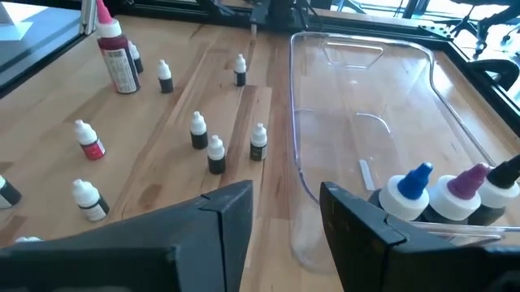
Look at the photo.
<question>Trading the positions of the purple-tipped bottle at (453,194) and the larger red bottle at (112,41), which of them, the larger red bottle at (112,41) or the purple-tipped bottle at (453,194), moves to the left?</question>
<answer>the purple-tipped bottle</answer>
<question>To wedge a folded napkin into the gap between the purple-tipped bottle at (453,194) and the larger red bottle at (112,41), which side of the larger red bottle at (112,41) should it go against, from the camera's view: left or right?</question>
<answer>right</answer>
